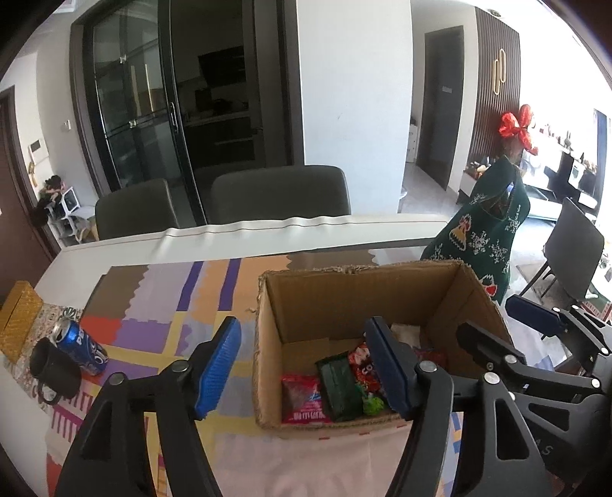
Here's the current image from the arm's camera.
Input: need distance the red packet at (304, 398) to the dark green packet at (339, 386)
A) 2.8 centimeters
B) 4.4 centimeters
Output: B
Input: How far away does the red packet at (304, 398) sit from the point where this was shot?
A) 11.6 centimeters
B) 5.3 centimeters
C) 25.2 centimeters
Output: C
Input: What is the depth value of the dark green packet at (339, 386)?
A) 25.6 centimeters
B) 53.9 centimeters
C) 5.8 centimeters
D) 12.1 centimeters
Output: A
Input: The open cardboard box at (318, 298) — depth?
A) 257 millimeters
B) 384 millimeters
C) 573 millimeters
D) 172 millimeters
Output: A
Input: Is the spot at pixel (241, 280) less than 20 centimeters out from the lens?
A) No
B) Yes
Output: A
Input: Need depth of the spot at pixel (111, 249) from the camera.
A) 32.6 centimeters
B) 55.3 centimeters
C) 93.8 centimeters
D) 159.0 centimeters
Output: B
